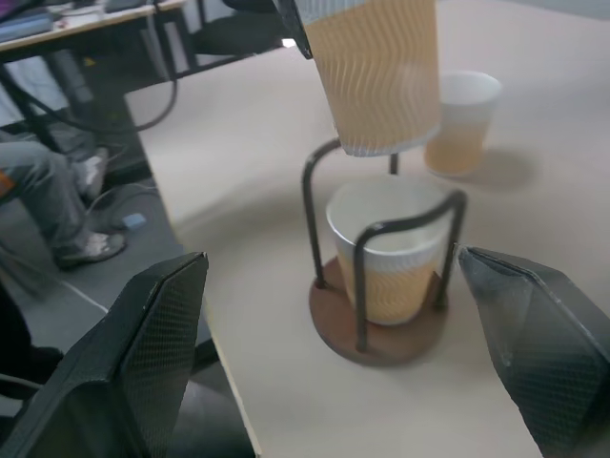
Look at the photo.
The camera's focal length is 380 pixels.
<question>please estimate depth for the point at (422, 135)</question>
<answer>Its depth is about 185 millimeters.</answer>
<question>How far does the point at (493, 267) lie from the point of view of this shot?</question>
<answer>Approximately 86 millimeters.</answer>
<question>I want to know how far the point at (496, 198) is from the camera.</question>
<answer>Estimated at 361 millimeters.</answer>
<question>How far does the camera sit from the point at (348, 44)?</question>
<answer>The point at (348, 44) sits about 163 millimeters away.</answer>
